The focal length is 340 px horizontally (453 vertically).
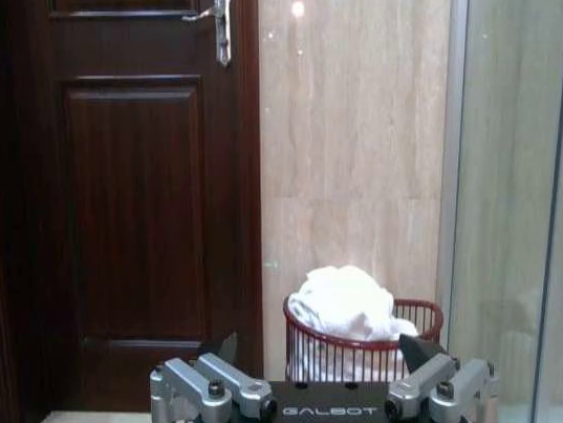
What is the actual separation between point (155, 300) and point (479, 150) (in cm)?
99.1

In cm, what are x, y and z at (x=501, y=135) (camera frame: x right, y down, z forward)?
(44.6, -11.4, 66.7)

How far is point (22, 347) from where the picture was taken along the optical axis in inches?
43.77

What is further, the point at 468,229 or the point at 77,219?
the point at 77,219

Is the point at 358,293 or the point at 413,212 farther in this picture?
the point at 413,212

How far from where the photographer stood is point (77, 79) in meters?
1.080

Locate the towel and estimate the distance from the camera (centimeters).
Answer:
(346, 302), 73.7 centimeters

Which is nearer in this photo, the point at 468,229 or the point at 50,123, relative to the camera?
the point at 468,229

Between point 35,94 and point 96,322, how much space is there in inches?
21.99

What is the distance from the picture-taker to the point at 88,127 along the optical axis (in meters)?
1.091

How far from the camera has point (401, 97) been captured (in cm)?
91.1

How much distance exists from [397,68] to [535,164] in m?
0.424

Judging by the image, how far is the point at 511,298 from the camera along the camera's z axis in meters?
0.624

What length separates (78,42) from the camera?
3.511ft

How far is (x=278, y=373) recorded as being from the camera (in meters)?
1.001

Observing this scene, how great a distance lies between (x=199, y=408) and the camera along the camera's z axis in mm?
134

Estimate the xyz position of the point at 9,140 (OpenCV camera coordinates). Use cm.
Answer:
(-79.6, -15.6, 106.7)

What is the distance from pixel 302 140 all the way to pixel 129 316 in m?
0.718
